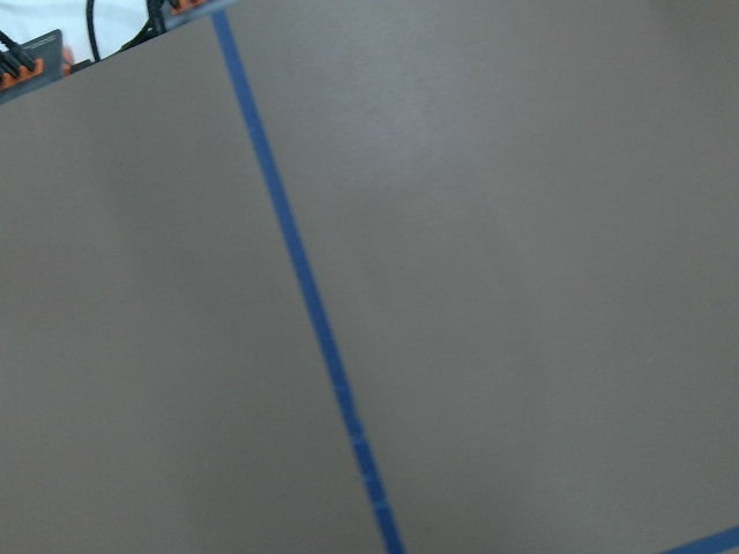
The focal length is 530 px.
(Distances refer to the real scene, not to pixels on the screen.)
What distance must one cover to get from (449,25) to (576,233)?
5.86 inches

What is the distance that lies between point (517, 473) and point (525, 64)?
23.9cm

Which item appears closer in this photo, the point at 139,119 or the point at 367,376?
the point at 367,376

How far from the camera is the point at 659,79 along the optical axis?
31.1cm

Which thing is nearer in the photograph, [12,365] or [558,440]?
[558,440]

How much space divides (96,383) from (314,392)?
137 millimetres

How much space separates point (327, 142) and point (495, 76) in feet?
0.358

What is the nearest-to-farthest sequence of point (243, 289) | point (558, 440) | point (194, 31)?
point (558, 440) → point (243, 289) → point (194, 31)

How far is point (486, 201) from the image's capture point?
1.032ft

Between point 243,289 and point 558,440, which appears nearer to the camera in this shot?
point 558,440

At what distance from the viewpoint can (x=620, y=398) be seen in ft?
0.969

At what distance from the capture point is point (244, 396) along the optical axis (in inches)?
12.52

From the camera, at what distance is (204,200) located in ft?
1.094

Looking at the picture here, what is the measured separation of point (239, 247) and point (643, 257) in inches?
9.31

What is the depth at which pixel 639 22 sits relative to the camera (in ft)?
1.037

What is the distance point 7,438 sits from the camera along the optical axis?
331 mm

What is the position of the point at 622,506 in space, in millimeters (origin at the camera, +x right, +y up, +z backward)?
(137, -126, -290)

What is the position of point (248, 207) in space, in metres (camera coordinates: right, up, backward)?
(-0.075, 0.042, -0.330)

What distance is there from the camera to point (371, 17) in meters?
0.334

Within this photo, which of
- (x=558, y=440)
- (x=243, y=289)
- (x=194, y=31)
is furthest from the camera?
(x=194, y=31)

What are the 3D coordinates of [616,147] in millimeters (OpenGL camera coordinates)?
(142, 75, -310)

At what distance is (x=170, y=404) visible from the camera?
1.057 feet

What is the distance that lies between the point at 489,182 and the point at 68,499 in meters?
0.317
